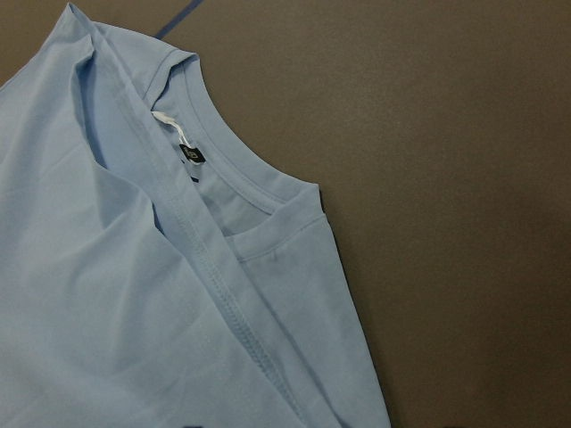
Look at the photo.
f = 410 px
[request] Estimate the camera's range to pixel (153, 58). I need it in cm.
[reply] about 33.5 centimetres
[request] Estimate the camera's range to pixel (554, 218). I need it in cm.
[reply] about 17.4 centimetres
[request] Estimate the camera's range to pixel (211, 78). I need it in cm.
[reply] about 30.1 centimetres
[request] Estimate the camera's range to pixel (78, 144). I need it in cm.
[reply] about 33.5 centimetres
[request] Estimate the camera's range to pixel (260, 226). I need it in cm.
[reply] about 23.4 centimetres
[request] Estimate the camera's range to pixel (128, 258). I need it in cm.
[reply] about 26.4 centimetres
